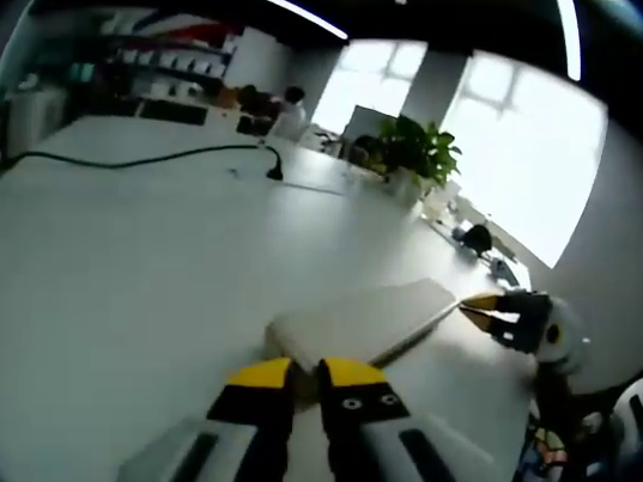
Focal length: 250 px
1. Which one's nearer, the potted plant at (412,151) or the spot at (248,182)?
The spot at (248,182).
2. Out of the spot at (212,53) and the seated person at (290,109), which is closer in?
The seated person at (290,109).
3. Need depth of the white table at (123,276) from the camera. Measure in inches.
5.7 inches.
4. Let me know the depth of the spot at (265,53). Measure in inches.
150.1 inches.
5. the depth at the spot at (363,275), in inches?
11.8 inches.
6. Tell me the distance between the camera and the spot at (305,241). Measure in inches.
12.5 inches.
